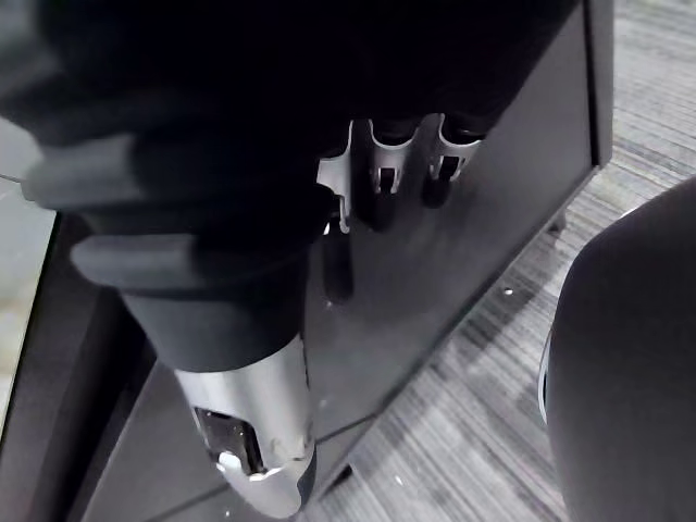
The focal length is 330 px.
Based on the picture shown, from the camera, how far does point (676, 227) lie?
0.15 meters

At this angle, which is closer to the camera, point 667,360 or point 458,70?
point 458,70

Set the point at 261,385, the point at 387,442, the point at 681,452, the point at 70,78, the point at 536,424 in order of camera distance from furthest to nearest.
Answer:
the point at 387,442, the point at 536,424, the point at 681,452, the point at 261,385, the point at 70,78

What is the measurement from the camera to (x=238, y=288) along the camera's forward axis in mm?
51

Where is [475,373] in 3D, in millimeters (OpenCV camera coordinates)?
(254, 187, 612)

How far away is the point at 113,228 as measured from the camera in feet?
0.16

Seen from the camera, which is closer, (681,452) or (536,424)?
(681,452)

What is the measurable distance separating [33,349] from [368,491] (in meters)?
0.78

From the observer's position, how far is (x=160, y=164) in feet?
0.14

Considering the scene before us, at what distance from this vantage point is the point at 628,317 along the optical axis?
14.8cm

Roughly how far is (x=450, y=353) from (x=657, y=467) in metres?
0.54

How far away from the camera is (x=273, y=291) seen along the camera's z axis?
0.06 metres

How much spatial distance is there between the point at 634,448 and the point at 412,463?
618 millimetres

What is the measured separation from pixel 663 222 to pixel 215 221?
0.660ft

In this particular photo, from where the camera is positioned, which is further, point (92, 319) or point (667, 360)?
point (667, 360)

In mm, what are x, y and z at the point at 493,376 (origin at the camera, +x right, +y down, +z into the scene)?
(277, 187, 592)

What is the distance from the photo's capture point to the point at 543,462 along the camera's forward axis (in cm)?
53.3

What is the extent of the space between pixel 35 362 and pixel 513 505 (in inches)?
27.33

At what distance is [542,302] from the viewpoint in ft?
1.84

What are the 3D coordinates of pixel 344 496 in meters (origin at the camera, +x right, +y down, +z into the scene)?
(0.013, 0.509, 0.751)

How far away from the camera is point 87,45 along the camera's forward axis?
35mm

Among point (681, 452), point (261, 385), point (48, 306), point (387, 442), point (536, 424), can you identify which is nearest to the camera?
point (261, 385)
